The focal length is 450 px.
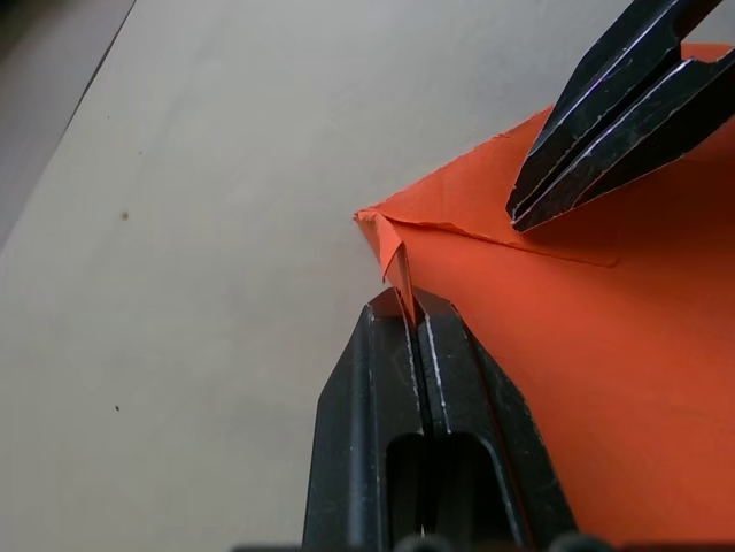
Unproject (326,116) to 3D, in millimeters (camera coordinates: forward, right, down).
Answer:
(155, -14, -54)

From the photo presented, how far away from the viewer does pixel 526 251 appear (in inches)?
4.62

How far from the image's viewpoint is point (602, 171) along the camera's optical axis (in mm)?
102

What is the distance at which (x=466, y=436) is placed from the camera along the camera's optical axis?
0.059 m

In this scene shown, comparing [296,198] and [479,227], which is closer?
[479,227]

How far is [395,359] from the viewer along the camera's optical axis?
69mm

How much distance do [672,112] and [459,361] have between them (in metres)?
0.074

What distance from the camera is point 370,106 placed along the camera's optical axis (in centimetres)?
15.0

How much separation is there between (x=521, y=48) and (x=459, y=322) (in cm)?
10.8

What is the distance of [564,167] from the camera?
107mm

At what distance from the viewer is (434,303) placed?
85mm

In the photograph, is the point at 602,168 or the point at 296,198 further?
the point at 296,198

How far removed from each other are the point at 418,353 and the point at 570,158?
0.214 feet

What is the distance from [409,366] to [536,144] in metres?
0.071

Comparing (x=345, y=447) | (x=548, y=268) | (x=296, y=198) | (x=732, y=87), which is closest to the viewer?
(x=345, y=447)

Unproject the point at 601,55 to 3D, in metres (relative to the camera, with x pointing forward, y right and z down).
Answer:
(0.099, 0.052, -0.048)

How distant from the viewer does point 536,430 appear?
64mm

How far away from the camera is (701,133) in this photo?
95 millimetres

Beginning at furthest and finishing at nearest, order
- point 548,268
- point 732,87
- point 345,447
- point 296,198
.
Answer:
point 296,198 → point 548,268 → point 732,87 → point 345,447

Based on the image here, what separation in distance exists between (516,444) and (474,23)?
0.141 metres

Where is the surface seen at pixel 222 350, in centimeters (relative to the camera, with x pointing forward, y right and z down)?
(13.6, -4.3, 2.3)

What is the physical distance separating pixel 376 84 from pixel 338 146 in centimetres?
2.6

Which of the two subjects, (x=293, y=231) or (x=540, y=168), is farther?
(x=293, y=231)
